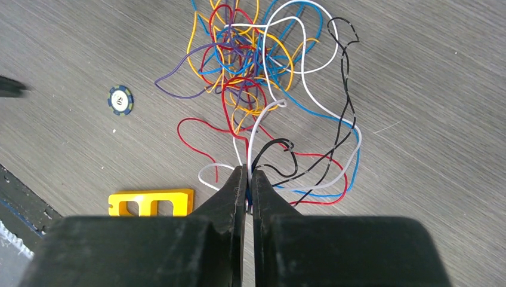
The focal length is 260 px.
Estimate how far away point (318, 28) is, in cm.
25.8
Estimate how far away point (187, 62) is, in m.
0.305
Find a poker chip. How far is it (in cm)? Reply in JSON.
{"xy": [120, 101], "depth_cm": 33.9}
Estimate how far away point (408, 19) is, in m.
0.236
